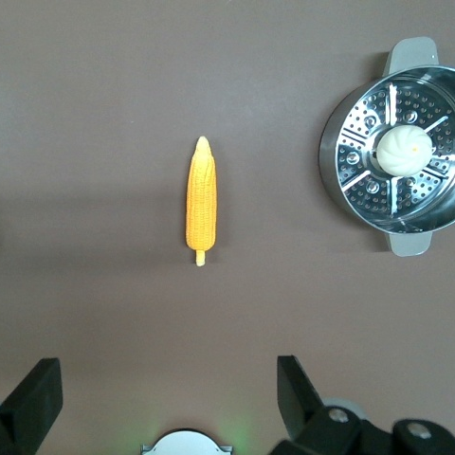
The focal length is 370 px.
**How much jaw opening does the corn require (cm)? No need to be exact.**
5

**Measure longest side of the corn. Give it in cm. No need to be exact.**
21

**What's the distance from my viewpoint to the corn (cm)? No need to be exact.**
57

